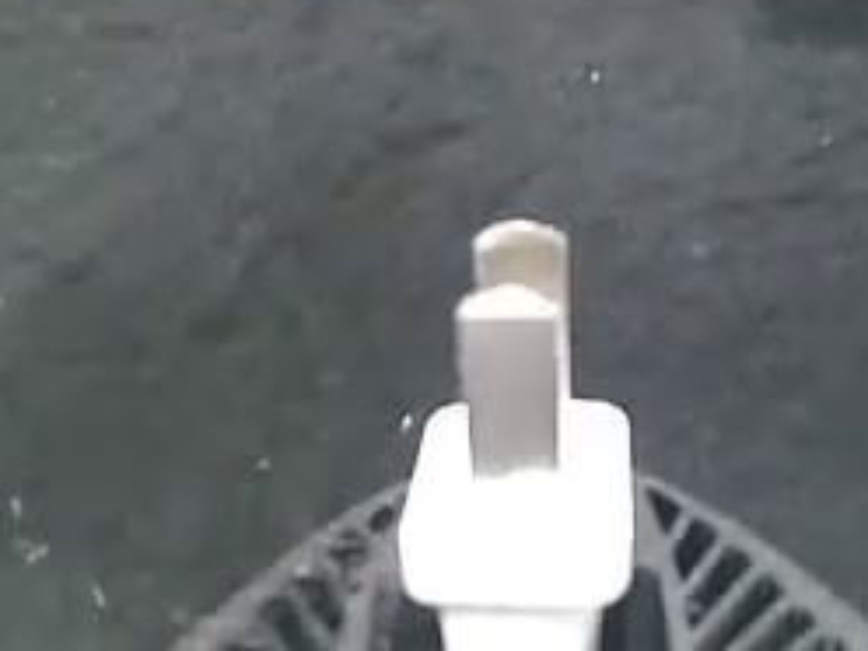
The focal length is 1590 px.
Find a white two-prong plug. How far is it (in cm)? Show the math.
Location: (516, 498)
Edge pixels: (404, 586), (628, 586)
Size in pixels = 628 − 404 = 224 px
Physical size ≈ 1.6 cm
Distance from the camera = focal length × physical size / size in pixels = 1590 × 1.6 / 224 = 11.4 cm
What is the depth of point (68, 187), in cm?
20.1
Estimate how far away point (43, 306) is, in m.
0.19
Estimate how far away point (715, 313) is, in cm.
19.9
